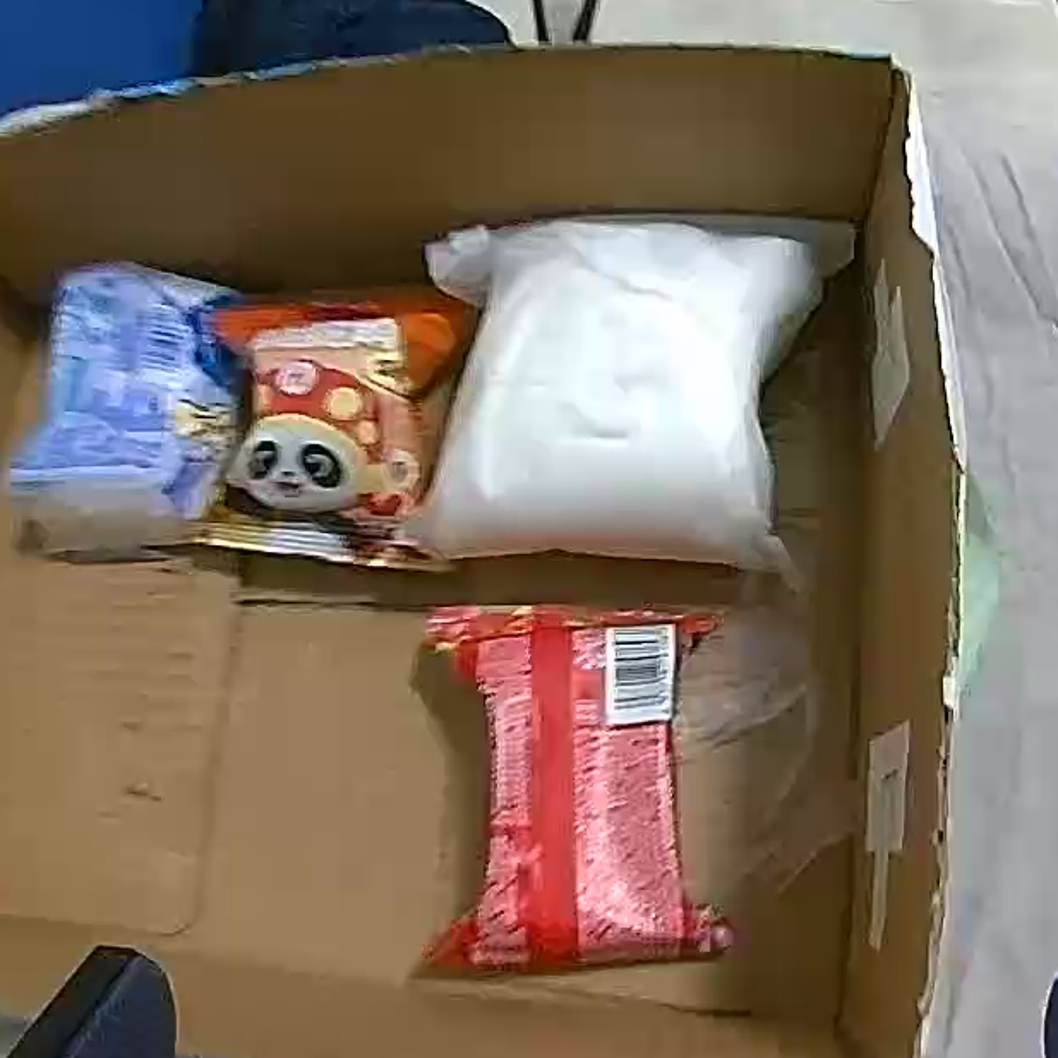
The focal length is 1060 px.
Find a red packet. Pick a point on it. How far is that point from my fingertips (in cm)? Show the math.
Where the fingertips would meet: pixel (611, 947), depth ≈ 12.9 cm
Red packet: pixel (582, 793), depth ≈ 27.4 cm
Ahead = object depth − fingertip depth = 27.4 − 12.9 = 14.5 cm
Right of the fingertips ≈ -0.6 cm
Down from the fingertips ≈ -0.1 cm
Total distance = √(ahead² + right² + down²) = √(14.5² + (-0.6)² + (-0.1)²) = 14.5 cm
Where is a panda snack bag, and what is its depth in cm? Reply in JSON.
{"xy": [321, 444], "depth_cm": 29.7}
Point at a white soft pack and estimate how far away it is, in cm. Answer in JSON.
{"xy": [614, 384], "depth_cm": 27.1}
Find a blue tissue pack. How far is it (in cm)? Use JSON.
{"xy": [117, 417], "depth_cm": 32.0}
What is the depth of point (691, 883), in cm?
29.7
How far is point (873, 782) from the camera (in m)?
0.27
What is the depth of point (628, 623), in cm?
29.0
